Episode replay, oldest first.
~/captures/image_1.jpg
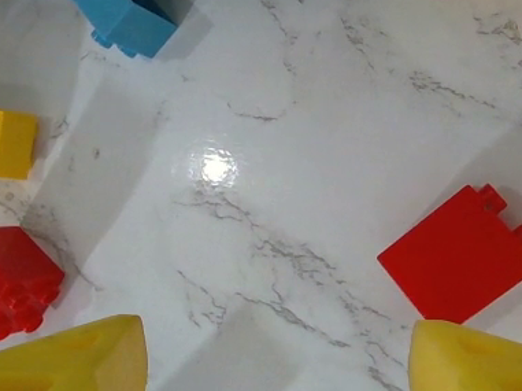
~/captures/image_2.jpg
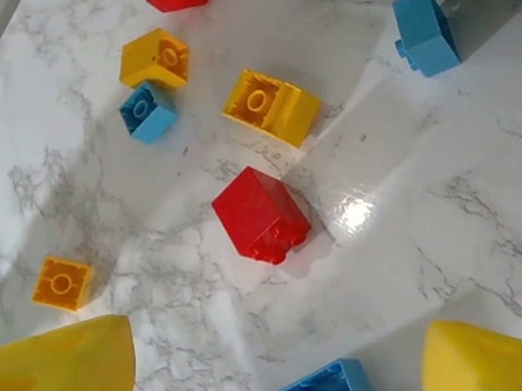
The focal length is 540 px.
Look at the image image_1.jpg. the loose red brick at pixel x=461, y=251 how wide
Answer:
The loose red brick at pixel x=461, y=251 is roughly 3.8 centimeters across.
